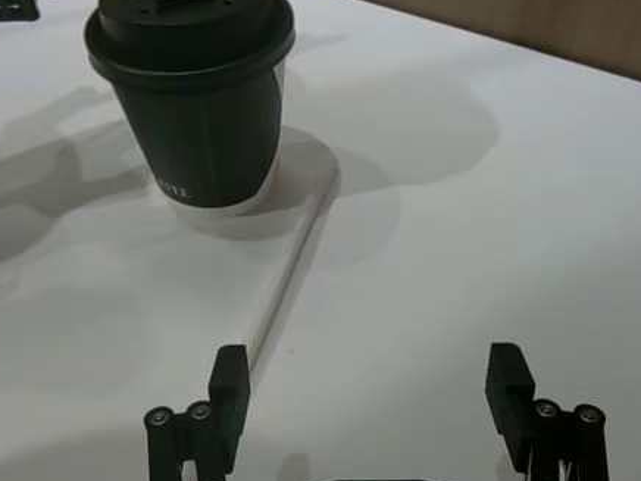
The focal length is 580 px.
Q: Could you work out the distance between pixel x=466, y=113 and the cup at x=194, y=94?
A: around 19.2 cm
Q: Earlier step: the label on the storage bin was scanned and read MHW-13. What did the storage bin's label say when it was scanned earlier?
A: MHW-13
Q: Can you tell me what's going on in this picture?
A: A dark takeaway cup with a black lid stands on a white surface, with a robot gripper's two black fingers spread apart in the foreground.
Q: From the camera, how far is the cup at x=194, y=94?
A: around 23.1 cm
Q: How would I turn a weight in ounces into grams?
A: Multiply the number of ounces by about 28.35 to get grams.
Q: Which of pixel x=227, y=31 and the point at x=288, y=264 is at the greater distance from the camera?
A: the point at x=288, y=264
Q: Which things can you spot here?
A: A dark lidded cup, a long thin white strip, a white surface, two black gripper fingers and part of a small black object in the top left corner.
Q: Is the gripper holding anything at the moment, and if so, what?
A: Nothing, it looks empty
